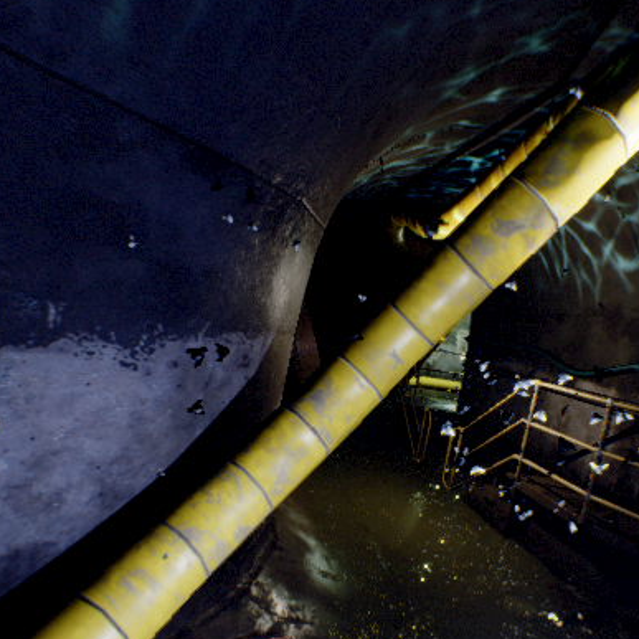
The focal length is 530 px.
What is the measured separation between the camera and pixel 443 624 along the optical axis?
14.4 ft

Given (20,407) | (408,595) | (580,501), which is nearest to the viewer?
(20,407)

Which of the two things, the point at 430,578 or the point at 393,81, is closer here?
the point at 393,81

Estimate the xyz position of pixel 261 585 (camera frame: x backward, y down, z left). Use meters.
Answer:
(-3.81, 2.02, 0.44)

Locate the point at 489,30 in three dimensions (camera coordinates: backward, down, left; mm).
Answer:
(-3692, -1875, -1137)

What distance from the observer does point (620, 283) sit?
6779mm

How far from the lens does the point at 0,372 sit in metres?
2.23

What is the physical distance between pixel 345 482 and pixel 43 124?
274 inches

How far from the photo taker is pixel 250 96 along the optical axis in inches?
111

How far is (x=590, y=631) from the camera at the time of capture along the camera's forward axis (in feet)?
14.0

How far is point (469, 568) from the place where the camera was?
564cm

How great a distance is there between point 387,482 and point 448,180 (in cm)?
479

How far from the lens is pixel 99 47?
2.26 metres

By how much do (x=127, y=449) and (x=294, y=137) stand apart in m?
1.98

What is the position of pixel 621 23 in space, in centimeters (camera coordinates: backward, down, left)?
(-360, -190, -198)

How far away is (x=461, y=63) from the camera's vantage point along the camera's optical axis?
13.1 ft

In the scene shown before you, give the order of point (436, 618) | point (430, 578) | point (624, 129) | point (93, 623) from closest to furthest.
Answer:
point (93, 623), point (624, 129), point (436, 618), point (430, 578)

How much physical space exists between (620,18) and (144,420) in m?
3.85

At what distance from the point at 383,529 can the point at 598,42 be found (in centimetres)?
541

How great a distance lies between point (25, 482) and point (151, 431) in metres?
0.64

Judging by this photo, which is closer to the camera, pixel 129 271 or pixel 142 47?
pixel 142 47

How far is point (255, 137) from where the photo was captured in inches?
117

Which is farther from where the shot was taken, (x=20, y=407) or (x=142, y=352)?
(x=142, y=352)
